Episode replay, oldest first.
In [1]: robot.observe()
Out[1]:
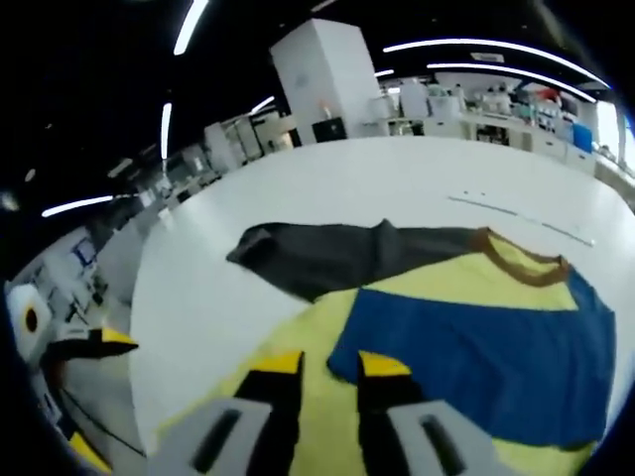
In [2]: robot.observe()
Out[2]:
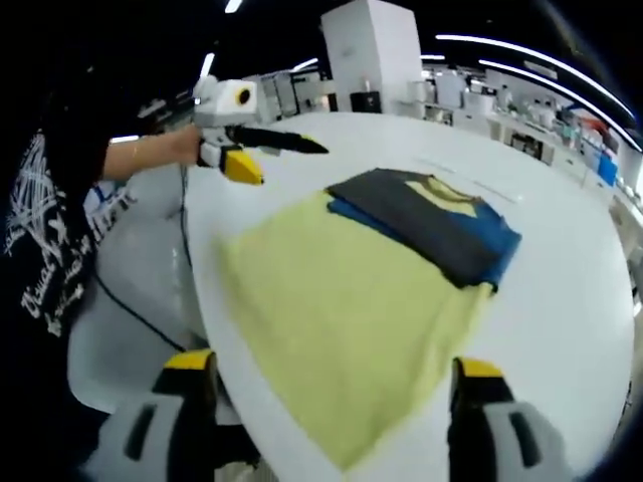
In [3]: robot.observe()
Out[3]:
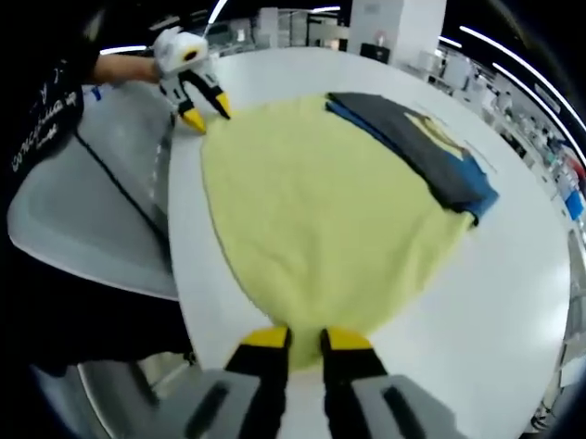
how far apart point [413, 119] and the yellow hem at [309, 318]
39.2cm
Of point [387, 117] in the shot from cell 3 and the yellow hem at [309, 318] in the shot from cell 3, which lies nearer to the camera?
the yellow hem at [309, 318] in the shot from cell 3
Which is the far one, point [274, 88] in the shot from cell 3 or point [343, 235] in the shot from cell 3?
point [274, 88] in the shot from cell 3
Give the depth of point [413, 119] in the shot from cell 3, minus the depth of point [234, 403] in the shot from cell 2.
13.4cm
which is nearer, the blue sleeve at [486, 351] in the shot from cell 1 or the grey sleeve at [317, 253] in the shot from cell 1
the blue sleeve
